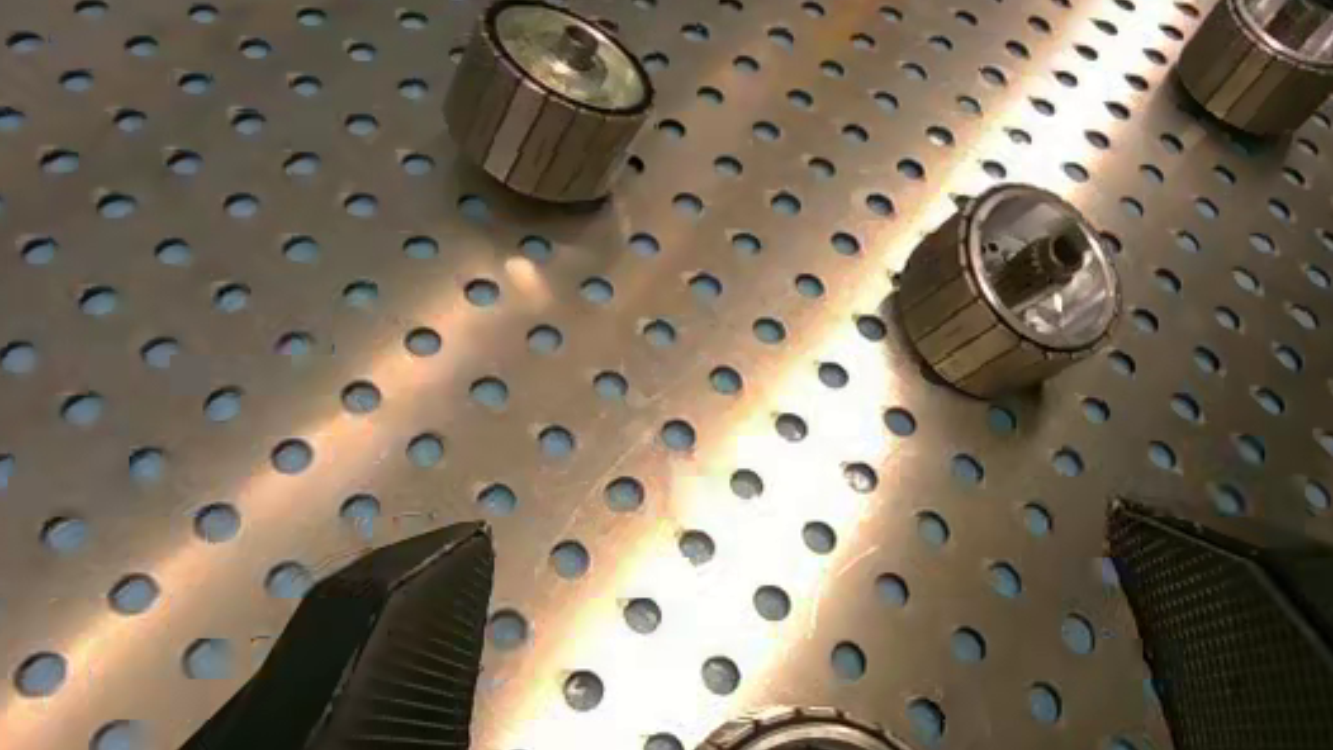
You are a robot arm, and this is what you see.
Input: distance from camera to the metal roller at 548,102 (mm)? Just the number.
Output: 188
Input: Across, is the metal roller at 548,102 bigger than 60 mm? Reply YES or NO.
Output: NO.
